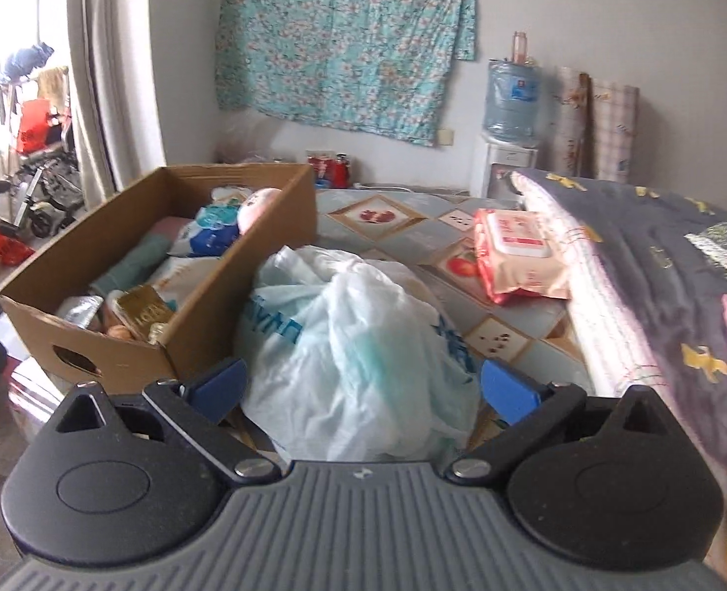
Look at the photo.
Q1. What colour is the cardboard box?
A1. Brown

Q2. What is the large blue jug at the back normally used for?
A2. Holding drinking water

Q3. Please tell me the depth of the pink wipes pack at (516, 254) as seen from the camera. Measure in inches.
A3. 17.7 inches.

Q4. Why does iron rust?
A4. Iron rusts because it reacts with oxygen and water.

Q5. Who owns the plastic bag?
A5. I can't tell from the photo who owns it.

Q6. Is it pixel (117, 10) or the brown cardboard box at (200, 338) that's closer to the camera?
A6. The brown cardboard box at (200, 338).

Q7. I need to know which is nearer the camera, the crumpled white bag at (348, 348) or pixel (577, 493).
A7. Pixel (577, 493).

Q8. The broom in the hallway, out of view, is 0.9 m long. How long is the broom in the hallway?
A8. The broom in the hallway is 0.9 m long.

